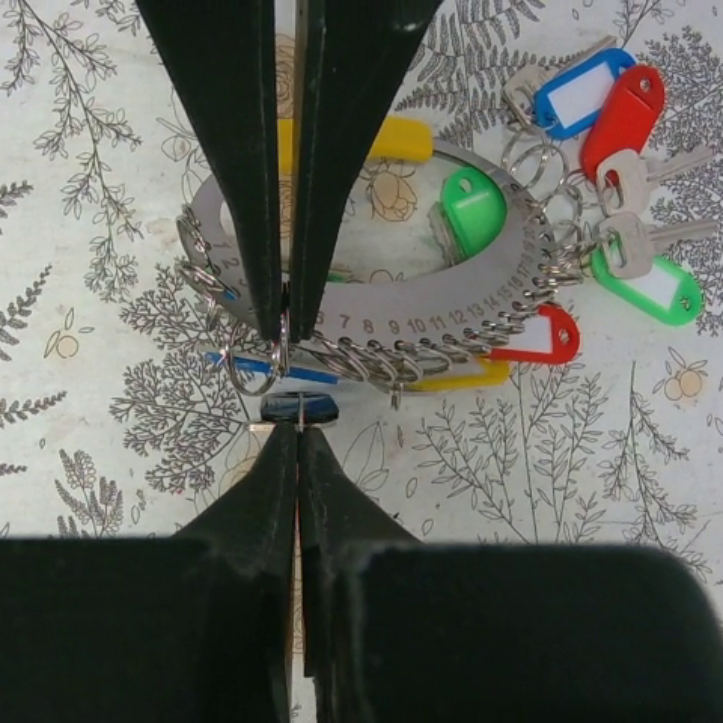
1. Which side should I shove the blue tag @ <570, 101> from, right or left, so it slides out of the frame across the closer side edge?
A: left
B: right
A
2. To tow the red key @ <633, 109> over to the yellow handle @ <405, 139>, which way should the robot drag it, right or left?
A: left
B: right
A
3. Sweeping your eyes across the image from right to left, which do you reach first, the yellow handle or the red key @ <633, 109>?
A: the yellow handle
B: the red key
B
